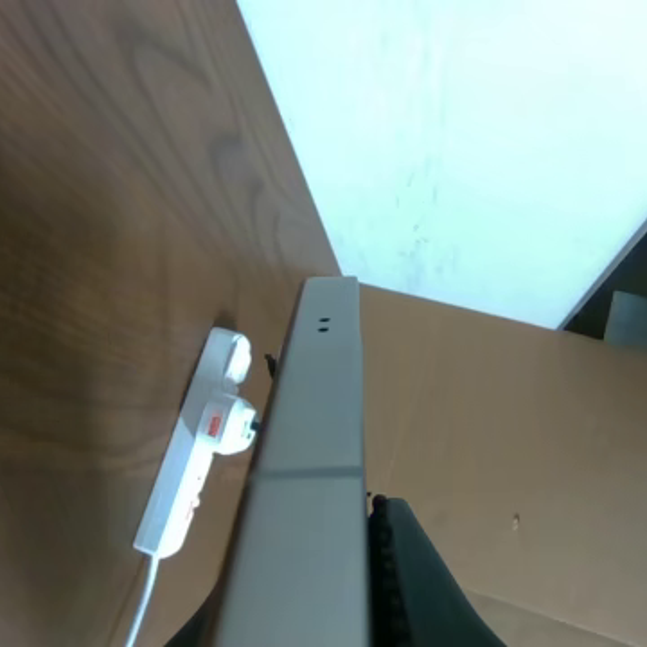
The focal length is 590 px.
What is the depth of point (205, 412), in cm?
49.9
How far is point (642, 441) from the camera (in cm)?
84.1
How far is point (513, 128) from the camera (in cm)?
47.2
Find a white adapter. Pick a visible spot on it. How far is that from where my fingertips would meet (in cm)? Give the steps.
Where the fingertips would meet: at (336, 530), depth: about 9.5 cm
White adapter: at (216, 416), depth: about 49.6 cm
Forward = object depth - fingertip depth = 49.6 - 9.5 = 40.1 cm
Right of the fingertips: about -10.6 cm
Down from the fingertips: about 4.4 cm
Straight-line distance = sqrt(forward^2 + right^2 + down^2) = sqrt(40.1^2 + (-10.6)^2 + 4.4^2) = 41.7 cm
